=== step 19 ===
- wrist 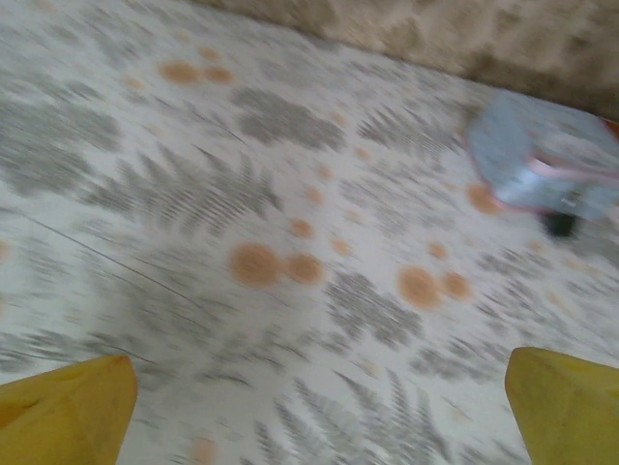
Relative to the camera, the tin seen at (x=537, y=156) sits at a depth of 38.7 cm.
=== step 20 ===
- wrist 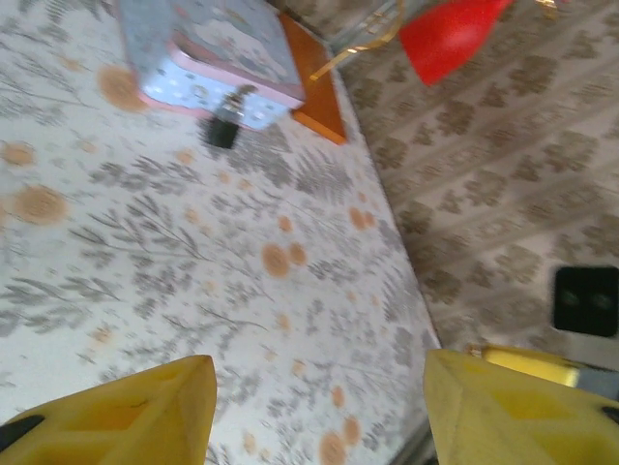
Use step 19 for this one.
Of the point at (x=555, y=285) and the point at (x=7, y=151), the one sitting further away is the point at (x=555, y=285).
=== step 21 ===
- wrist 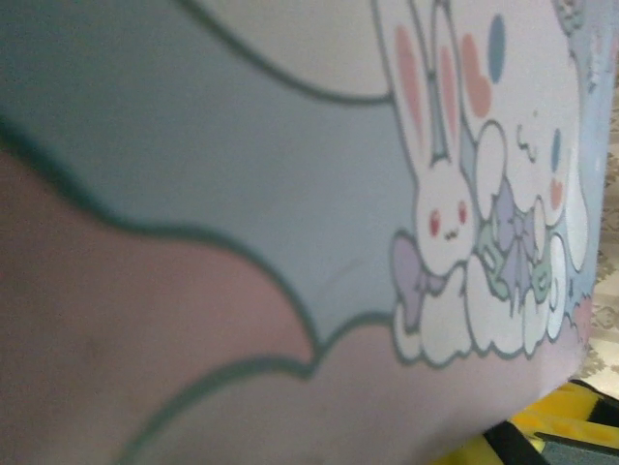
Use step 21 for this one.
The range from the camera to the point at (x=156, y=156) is 4.0 cm.
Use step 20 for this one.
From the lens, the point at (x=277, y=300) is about 39.4 cm away.
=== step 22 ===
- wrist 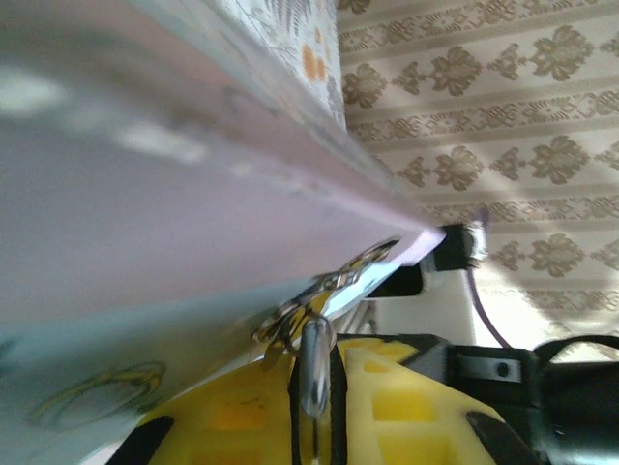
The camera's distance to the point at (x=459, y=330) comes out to 18.3 cm.
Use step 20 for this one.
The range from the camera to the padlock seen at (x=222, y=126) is 39.8 cm.
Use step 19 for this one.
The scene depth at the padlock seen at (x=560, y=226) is 43.8 cm.
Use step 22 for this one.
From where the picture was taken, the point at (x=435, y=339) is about 15.8 cm away.
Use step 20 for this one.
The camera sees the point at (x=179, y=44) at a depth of 30.9 cm.
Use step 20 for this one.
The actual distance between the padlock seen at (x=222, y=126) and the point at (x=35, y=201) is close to 19.5 cm.
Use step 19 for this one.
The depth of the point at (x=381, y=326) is 30.0 cm.
